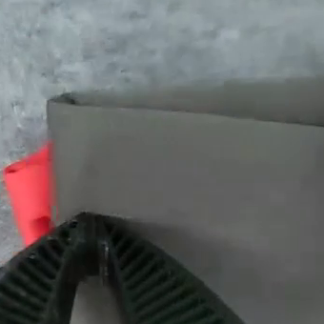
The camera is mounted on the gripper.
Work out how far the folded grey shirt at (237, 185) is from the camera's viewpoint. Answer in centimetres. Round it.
13 centimetres.
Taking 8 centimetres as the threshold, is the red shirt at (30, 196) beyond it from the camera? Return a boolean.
True
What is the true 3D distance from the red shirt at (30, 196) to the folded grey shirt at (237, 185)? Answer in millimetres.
64 millimetres.
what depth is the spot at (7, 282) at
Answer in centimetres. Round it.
10 centimetres.
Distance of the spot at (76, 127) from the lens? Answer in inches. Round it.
5 inches.
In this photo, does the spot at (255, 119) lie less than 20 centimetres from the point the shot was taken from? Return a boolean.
True
